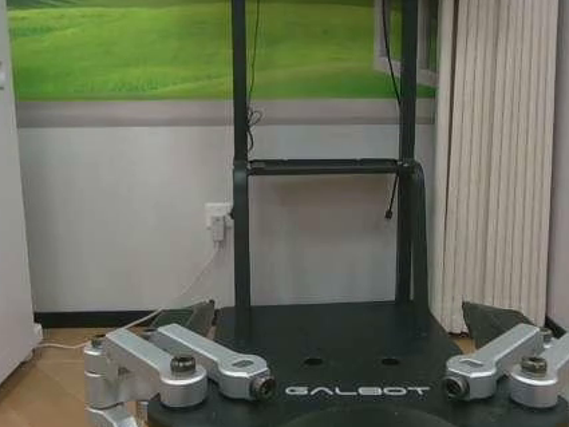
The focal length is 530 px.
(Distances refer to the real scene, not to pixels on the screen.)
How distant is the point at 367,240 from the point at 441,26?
0.736 m

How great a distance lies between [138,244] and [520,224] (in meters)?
1.258

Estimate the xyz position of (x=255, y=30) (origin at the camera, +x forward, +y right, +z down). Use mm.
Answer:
(1653, -93, -586)

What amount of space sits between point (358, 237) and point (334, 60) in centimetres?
59.9

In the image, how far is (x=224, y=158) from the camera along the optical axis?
5.721 feet

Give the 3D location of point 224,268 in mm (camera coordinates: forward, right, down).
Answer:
(1826, -205, 187)

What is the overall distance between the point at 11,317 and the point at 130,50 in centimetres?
86.2

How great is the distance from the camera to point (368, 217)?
178.9 cm

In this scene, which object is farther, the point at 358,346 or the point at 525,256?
the point at 525,256

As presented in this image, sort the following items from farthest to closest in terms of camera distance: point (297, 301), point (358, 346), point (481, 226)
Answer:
point (297, 301) → point (481, 226) → point (358, 346)

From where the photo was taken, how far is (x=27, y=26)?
165.0 cm

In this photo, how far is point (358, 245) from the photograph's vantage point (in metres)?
1.811

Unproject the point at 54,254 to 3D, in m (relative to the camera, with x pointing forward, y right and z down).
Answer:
(1.814, -0.774, 0.138)

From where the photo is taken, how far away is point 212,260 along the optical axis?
1.820 m

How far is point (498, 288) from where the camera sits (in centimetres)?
168.6

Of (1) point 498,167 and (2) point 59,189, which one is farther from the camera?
(2) point 59,189

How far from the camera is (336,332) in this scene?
5.234 ft

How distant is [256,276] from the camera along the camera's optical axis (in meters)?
1.831

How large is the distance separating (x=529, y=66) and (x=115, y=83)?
4.245 ft

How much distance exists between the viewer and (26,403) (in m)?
1.418

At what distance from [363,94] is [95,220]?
3.228 ft

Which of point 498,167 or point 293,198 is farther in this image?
point 293,198

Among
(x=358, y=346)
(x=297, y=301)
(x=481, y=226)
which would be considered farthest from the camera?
(x=297, y=301)
